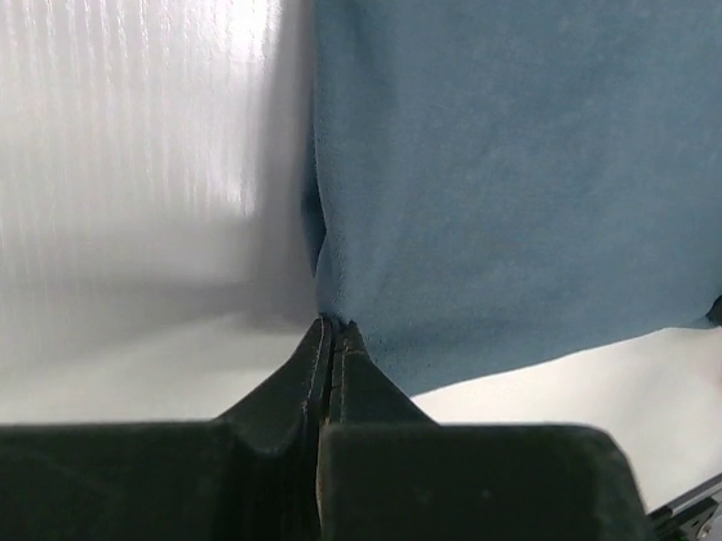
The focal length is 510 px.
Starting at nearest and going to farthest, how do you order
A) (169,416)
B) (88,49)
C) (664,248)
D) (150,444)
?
(150,444)
(88,49)
(169,416)
(664,248)

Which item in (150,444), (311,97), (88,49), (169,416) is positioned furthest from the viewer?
(169,416)

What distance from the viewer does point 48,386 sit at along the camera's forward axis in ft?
0.45

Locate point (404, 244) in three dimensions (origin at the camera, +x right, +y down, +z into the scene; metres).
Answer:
(0.014, -0.008, 0.165)

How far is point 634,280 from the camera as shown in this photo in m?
0.24

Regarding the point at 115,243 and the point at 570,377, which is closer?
the point at 115,243

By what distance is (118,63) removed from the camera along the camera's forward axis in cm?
11.4

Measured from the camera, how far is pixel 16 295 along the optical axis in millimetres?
124

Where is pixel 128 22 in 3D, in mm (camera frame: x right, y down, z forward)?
(-52, -56, 112)

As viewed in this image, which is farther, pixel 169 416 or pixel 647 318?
pixel 647 318

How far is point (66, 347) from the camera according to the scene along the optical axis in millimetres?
135

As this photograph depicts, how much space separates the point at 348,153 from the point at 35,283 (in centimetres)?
8.7

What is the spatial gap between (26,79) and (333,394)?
0.307 ft

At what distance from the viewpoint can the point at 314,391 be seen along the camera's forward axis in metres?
0.09

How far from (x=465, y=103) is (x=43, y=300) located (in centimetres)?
13.0

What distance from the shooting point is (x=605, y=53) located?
0.17 meters

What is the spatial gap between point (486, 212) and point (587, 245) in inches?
2.47

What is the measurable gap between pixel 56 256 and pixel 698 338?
1.284 ft

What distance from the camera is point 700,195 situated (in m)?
0.24

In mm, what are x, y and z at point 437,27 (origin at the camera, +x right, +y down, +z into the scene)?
(21, -68, 140)

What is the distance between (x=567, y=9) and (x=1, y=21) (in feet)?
0.50

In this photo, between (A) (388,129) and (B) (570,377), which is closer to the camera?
(A) (388,129)

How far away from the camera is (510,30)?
0.15m
